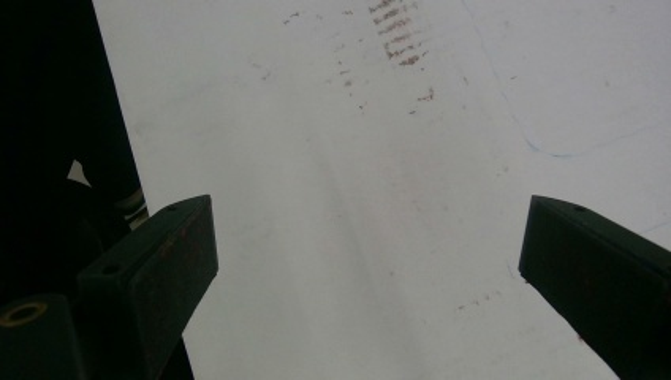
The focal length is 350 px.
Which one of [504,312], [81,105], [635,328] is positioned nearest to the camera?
[635,328]

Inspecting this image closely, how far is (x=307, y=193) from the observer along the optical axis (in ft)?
0.886

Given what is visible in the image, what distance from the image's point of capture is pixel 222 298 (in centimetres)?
26.1

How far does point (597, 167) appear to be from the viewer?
269 mm

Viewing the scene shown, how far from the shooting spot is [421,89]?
279 millimetres

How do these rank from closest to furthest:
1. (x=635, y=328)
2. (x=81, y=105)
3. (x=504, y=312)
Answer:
(x=635, y=328) → (x=504, y=312) → (x=81, y=105)

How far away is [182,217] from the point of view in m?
0.081

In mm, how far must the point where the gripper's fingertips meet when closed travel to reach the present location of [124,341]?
73

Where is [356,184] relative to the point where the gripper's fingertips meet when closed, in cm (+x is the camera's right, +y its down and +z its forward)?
(0.8, -1.1, 15.8)

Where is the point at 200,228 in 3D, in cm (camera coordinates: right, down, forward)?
(-3.4, 1.0, 8.6)

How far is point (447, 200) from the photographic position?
10.53 inches

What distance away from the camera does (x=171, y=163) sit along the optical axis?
0.904 feet

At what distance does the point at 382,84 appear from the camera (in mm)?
281

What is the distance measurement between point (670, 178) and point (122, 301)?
36.4 centimetres

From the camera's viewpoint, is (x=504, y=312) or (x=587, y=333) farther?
(x=504, y=312)

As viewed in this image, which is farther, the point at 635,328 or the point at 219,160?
the point at 219,160

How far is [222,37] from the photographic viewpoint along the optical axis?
0.947 feet

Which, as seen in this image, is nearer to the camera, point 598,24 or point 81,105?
point 598,24

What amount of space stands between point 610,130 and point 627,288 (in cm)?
27.2

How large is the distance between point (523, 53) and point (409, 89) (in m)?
0.100

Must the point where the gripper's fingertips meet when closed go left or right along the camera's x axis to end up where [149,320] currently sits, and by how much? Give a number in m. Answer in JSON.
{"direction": "left", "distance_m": 0.043}

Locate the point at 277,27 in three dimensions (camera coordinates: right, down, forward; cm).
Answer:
(-4.8, -13.6, 28.9)

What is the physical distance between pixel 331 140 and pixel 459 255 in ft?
0.438

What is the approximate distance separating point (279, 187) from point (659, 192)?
0.969ft

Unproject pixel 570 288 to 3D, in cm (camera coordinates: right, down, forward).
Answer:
(5.5, 2.3, 8.0)

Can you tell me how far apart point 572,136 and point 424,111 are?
119mm

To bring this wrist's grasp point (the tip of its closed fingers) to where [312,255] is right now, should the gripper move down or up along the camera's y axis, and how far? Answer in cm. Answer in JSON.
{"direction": "down", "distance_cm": 4.4}
